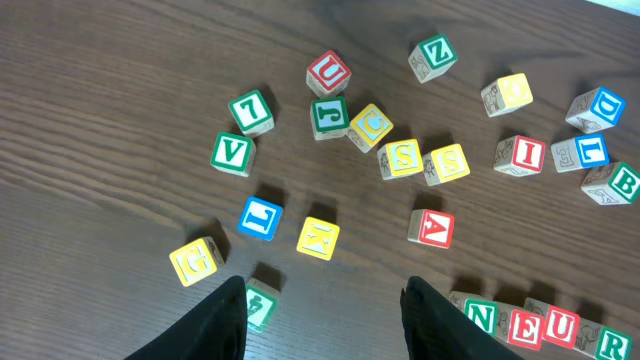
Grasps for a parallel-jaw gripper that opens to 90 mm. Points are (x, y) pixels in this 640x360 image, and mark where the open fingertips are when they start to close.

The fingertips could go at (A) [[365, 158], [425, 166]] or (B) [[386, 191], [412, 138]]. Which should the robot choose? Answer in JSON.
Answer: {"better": "B", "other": "blocked"}

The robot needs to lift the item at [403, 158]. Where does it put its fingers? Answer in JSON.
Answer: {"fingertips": [[384, 190], [406, 134]]}

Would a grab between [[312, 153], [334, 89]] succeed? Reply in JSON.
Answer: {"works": false, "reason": "blocked"}

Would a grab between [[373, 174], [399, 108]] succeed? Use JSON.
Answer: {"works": false, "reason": "slips"}

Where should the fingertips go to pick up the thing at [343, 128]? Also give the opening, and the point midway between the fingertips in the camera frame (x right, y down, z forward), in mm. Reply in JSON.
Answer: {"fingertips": [[341, 151], [353, 101]], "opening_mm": 51, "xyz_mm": [24, -52, 312]}

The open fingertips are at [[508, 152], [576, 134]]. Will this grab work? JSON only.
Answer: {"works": false, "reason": "blocked"}

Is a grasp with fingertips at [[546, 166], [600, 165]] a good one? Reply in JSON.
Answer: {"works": false, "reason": "blocked"}

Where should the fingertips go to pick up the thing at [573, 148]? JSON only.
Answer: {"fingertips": [[559, 126], [571, 187]]}

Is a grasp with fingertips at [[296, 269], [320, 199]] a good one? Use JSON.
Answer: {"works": true}

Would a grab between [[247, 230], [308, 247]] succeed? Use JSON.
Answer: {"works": false, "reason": "finger_hits_object"}

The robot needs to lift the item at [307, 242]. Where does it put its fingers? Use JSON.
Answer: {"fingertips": [[289, 227], [343, 245]]}

